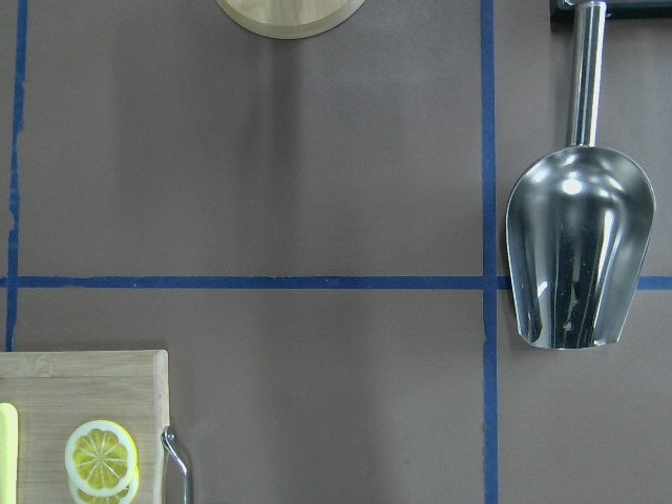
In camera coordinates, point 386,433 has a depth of 38.0 centimetres.
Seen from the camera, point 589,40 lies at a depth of 33.2 centimetres.
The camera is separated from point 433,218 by 38.3 centimetres.
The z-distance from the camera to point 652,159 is 36.6 centimetres.
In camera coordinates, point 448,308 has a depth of 37.9 centimetres.
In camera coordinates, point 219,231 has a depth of 40.2 centimetres.
